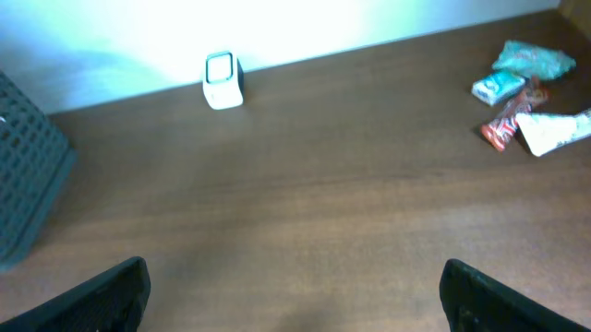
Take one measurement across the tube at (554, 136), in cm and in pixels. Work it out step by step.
True size ≈ 5.8 cm
Endpoints: (553, 114), (555, 149)
Size in pixels = √((555 - 553)² + (149 - 114)²) = 35 px
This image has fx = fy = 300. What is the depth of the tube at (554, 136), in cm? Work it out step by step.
Distance = focal length · true size / size in pixels = 300 · 5.8 / 35 = 49.7 cm
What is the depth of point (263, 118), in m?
0.715
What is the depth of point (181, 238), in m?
0.572
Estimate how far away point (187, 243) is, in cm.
56.0
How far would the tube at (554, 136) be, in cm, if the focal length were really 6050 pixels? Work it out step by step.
Distance = focal length · true size / size in pixels = 6050 · 5.8 / 35 = 1002.6 cm
